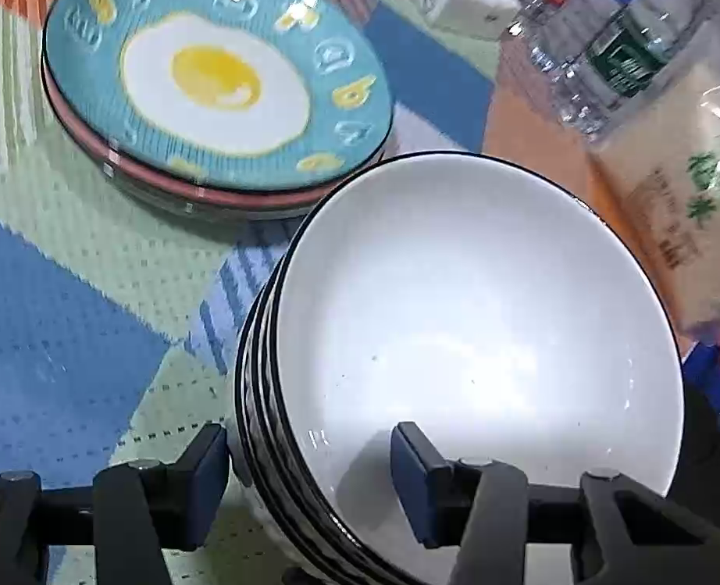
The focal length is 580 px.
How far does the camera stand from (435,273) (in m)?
0.184

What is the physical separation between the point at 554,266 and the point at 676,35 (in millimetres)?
380

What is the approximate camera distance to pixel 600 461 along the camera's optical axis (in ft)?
0.560

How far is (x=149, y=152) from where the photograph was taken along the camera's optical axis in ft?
0.810

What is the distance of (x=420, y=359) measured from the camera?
0.184 meters

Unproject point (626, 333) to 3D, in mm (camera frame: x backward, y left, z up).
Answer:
(-175, -87, -13)

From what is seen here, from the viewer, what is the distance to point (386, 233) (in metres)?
0.173

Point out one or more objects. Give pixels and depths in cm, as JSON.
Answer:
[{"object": "plates", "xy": [222, 78], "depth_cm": 30.1}, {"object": "stacked bowls", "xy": [464, 367], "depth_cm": 18.9}]

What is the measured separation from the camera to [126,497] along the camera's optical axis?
85 millimetres

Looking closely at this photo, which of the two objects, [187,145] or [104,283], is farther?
[187,145]

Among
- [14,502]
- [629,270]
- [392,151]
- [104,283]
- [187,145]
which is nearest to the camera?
[14,502]

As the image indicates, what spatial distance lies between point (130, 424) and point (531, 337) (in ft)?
0.521

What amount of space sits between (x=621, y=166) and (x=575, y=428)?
0.358 metres

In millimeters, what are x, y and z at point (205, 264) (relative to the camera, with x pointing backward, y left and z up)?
(-272, 73, 14)

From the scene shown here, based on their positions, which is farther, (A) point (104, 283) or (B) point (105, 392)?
(A) point (104, 283)

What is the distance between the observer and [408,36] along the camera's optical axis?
45.5 cm

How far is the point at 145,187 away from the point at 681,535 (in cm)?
23.1

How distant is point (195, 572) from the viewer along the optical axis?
0.203 metres
